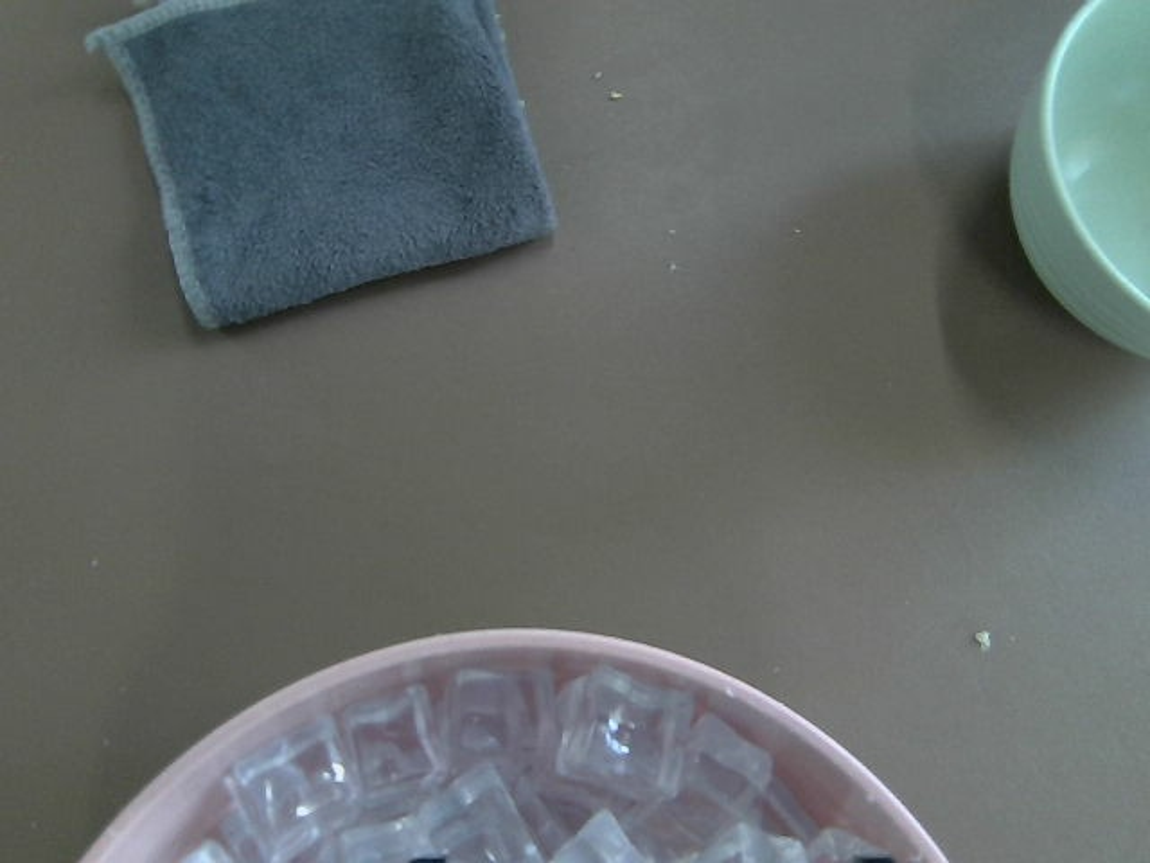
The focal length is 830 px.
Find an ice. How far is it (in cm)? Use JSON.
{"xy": [624, 727], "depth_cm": 19.9}
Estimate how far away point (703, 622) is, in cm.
26.4
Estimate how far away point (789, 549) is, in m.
0.270
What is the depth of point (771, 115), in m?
0.303
